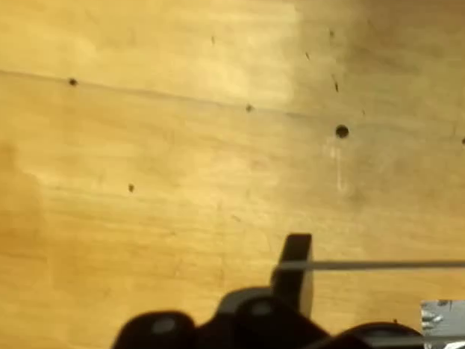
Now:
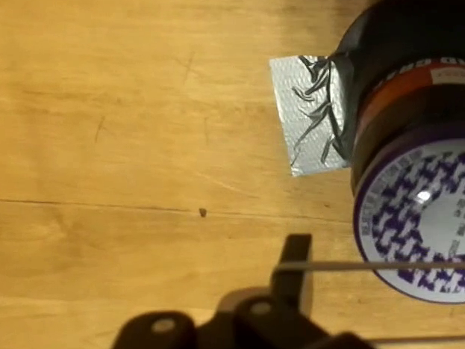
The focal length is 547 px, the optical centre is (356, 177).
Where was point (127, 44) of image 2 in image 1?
hidden
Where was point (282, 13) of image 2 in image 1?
hidden
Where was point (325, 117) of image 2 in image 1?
out of view
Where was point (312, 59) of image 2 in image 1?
hidden
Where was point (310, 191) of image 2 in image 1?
out of view
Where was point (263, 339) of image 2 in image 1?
on the gripper
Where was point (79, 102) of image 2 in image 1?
out of view
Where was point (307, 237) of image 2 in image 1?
on the gripper
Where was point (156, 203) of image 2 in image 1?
out of view
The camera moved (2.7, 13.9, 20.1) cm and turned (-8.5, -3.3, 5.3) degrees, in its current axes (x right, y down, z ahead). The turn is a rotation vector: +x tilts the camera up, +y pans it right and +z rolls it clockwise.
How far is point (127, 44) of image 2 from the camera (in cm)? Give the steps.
Match in image 1: hidden, so can't triangulate
Depth ≈ 28.9 cm
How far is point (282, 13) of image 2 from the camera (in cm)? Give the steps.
Match in image 1: hidden, so can't triangulate
Depth ≈ 27.6 cm
